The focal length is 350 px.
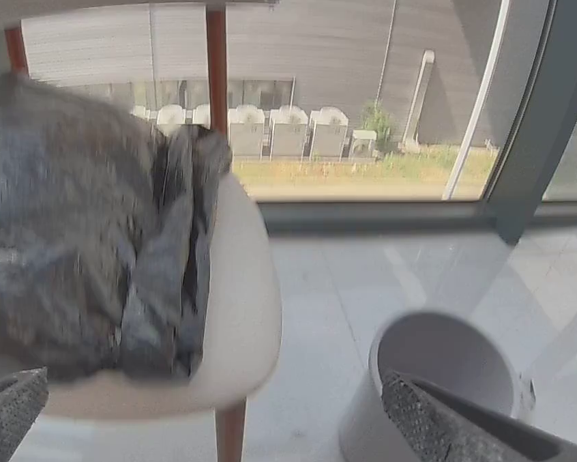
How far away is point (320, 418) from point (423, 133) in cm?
80.4

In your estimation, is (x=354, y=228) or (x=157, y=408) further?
(x=354, y=228)

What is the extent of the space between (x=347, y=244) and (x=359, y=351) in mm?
341

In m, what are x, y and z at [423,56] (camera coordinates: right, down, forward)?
(0.373, -0.446, 0.872)

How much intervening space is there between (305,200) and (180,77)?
502 mm

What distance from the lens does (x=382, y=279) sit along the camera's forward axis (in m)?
0.936

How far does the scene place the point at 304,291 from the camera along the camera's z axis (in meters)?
0.862

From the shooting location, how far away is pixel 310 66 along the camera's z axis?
2.727 feet

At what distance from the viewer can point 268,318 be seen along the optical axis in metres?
0.260

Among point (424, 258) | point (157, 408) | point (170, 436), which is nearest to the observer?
point (157, 408)

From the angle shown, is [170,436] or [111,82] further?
[111,82]

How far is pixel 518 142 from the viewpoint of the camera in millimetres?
1053

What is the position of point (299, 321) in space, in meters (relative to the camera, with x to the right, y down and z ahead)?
(0.027, 0.200, 0.792)

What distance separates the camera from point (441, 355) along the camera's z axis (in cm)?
58.1

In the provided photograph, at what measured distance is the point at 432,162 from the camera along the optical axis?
42.65 inches

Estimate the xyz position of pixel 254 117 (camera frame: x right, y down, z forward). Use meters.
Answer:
(-0.082, -0.292, 0.882)

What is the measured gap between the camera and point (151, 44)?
0.714 metres

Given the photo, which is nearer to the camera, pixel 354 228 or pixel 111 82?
pixel 111 82

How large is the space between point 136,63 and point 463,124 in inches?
36.84

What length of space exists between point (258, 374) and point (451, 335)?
1.453ft

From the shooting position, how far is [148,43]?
0.708 meters

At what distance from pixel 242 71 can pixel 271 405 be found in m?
0.733

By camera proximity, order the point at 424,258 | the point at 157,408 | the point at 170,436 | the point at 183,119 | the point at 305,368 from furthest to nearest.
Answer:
1. the point at 424,258
2. the point at 183,119
3. the point at 305,368
4. the point at 170,436
5. the point at 157,408
